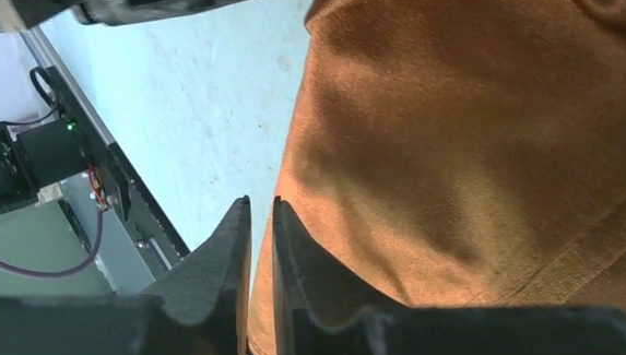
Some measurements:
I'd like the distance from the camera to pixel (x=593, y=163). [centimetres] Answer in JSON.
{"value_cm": 9.5}
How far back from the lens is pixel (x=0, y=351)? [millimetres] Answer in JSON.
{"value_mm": 30}
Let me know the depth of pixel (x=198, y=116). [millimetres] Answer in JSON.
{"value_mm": 249}
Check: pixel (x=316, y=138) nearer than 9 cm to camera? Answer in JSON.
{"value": false}
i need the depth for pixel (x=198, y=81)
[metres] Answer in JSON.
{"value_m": 0.232}
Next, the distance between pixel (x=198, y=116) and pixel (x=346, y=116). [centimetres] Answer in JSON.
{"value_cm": 13.6}
